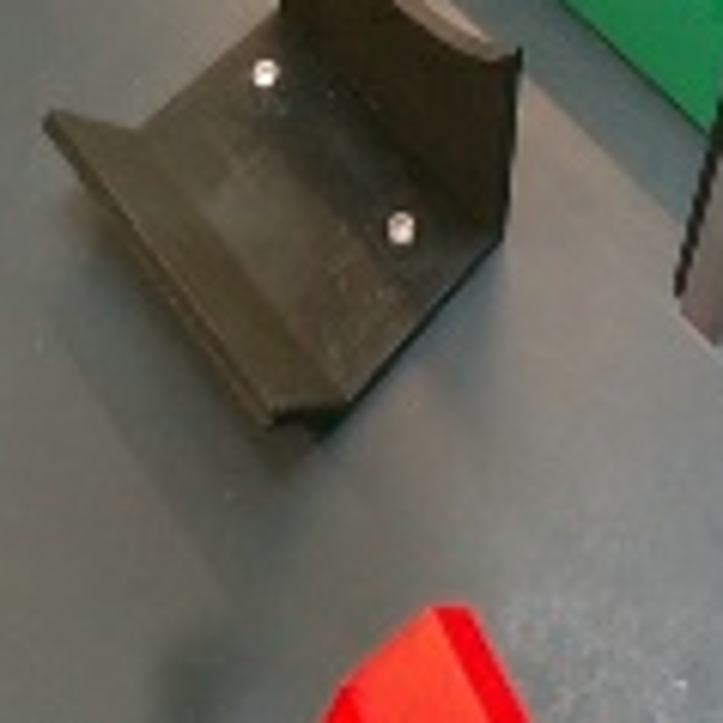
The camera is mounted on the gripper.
Work out whether the point at (446, 671) or the point at (82, 106) is the more distant one. Use a full sentence. Of the point at (446, 671) and the point at (82, 106), the camera is farther from the point at (82, 106).
Estimate depth: the point at (525, 446). Use a full sentence. From the look of it, the point at (525, 446) is 30.8 cm from the camera.
What distance is the point at (622, 574) from the camera at? Use a full sentence. In this image, the depth of the point at (622, 574) is roughly 29.0 cm.
So how far is the point at (525, 446) from the point at (130, 719)? Use a full sentence. The vector from the point at (525, 446) to the point at (130, 719) has a length of 13.2 cm.
Quick one: depth of the point at (282, 489)? Use a full sentence. The point at (282, 489) appears at a camera distance of 30.7 cm.
Depth of the point at (561, 719) from the viewer? Use a full sentence. The point at (561, 719) appears at a camera distance of 27.6 cm.
